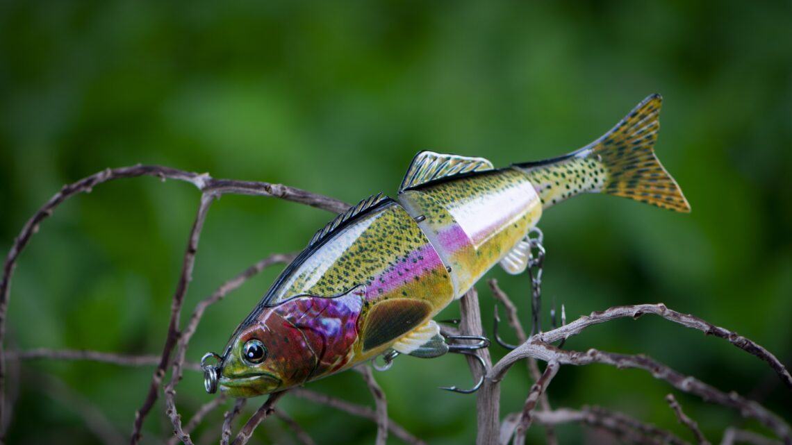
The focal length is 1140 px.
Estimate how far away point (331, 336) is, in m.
0.341
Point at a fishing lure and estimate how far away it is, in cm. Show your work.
Location: (424, 257)
Edge pixels: (205, 375), (657, 126)
Span in the image = sqrt((657 - 205)^2 + (375 - 126)^2) = 516 px
True span ≈ 16.3 cm
Distance = focal length * true span / span in the image = 1140 * 16.3 / 516 = 36.0 cm
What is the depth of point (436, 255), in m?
0.361
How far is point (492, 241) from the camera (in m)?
0.376
